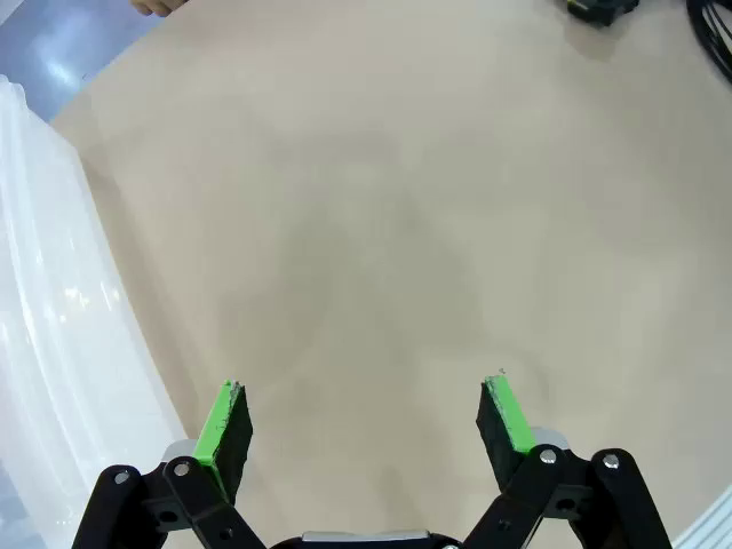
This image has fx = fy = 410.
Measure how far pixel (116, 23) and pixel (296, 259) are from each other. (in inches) I'd say 80.3 in.
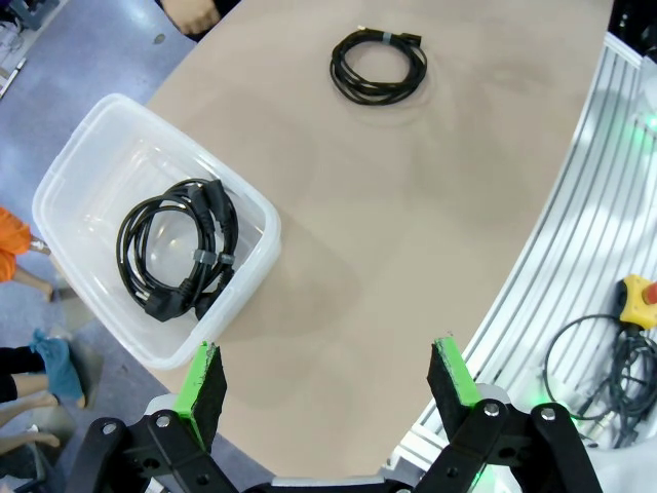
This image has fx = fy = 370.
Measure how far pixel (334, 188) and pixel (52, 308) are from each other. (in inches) I'd say 68.1 in.
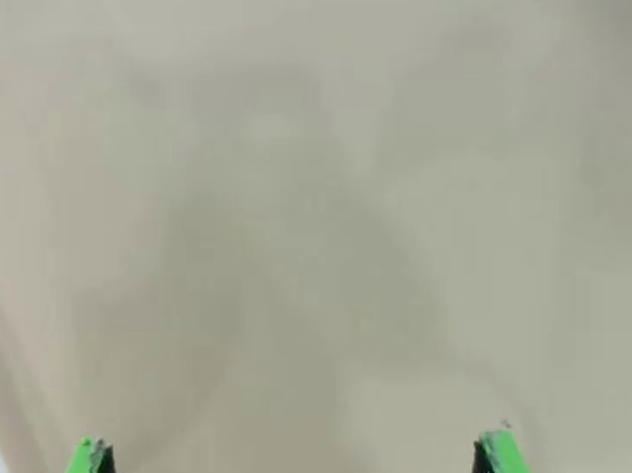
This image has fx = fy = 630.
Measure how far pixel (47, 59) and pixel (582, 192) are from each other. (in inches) I'd say 11.2 in.
